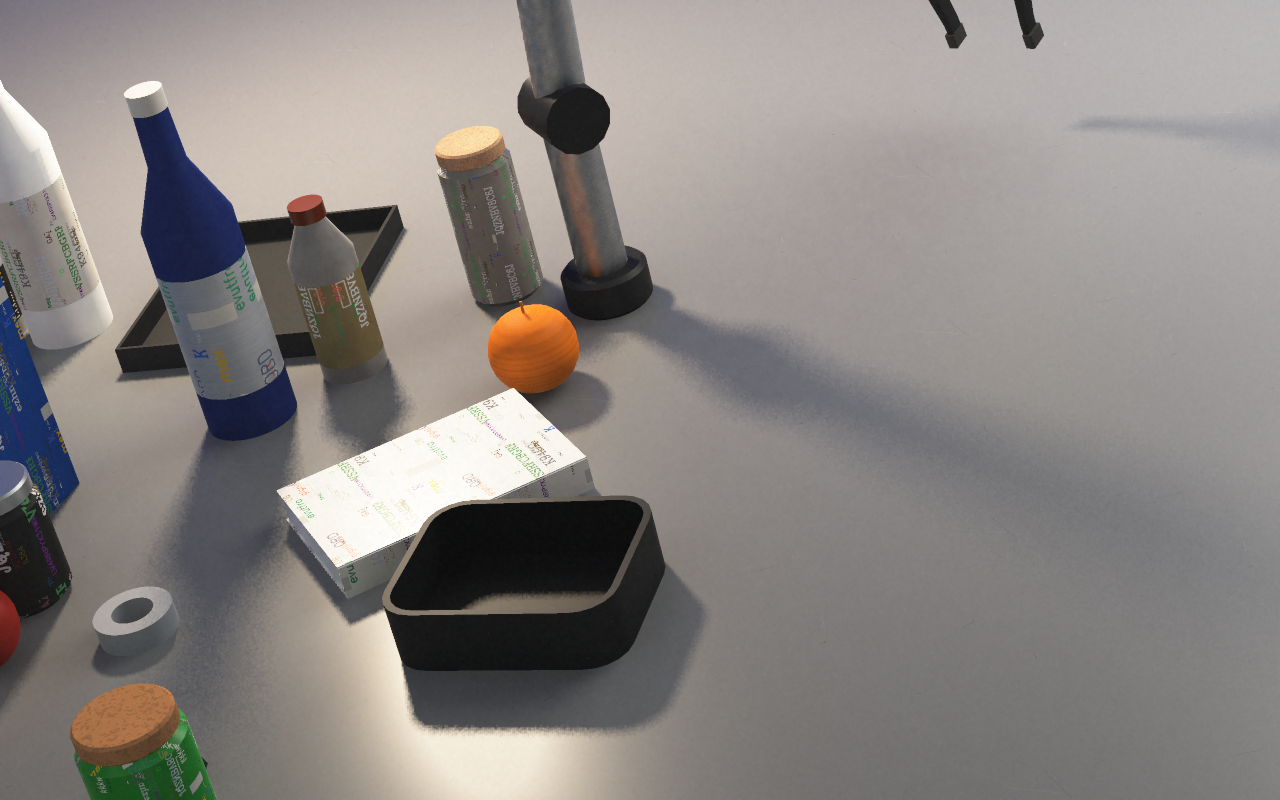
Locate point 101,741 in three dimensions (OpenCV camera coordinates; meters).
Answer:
(-0.334, 0.212, 1.653)

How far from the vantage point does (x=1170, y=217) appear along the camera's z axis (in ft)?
7.107

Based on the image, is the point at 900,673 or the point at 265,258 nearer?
the point at 900,673

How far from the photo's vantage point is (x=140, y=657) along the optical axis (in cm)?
193.5

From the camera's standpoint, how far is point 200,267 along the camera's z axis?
210.3cm

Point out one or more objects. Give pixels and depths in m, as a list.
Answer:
- tray (525, 584): 1.902 m
- book (426, 477): 2.011 m

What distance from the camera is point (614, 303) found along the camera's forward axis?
221.3cm

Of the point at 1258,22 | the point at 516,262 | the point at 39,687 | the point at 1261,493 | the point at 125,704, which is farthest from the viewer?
the point at 1258,22

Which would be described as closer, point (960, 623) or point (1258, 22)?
point (960, 623)

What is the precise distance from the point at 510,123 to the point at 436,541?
78.8cm

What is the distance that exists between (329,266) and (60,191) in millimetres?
324

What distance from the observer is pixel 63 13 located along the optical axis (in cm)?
318.4

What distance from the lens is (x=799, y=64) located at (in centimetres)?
258.9

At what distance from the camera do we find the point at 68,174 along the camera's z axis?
275.0 cm

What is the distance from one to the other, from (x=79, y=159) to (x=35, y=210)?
454 mm

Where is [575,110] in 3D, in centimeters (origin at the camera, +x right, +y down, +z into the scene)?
(-5.2, -23.2, 213.4)

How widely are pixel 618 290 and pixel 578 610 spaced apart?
489 mm

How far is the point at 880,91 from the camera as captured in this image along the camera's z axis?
8.186 ft
